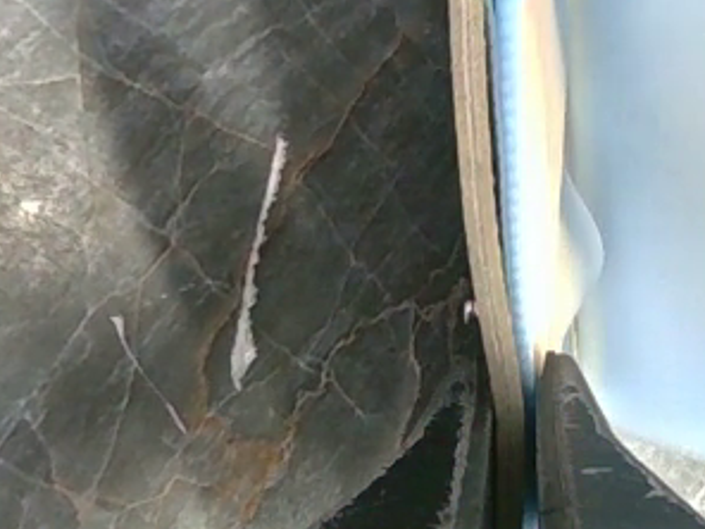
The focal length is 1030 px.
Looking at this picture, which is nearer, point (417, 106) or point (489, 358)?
point (489, 358)

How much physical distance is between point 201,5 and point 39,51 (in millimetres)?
22

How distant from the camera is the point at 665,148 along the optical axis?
143 mm

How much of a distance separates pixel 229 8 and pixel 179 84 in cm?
1.2

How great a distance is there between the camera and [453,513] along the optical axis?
8.9cm

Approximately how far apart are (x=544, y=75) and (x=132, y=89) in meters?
0.053

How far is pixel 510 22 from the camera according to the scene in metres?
0.128

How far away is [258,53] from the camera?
0.459 ft

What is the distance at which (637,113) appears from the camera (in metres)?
0.143

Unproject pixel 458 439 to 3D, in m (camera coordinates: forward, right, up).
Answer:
(0.108, 0.011, -0.018)

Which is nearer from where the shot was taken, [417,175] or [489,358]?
[489,358]

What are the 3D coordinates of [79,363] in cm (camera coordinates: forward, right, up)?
(13.1, -3.2, -1.2)

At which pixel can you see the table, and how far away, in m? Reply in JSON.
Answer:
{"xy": [146, 8], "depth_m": 0.130}

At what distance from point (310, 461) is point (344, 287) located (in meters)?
0.026

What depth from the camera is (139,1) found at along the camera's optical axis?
0.423 ft

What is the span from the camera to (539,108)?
0.136 m

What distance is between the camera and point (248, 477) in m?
0.150
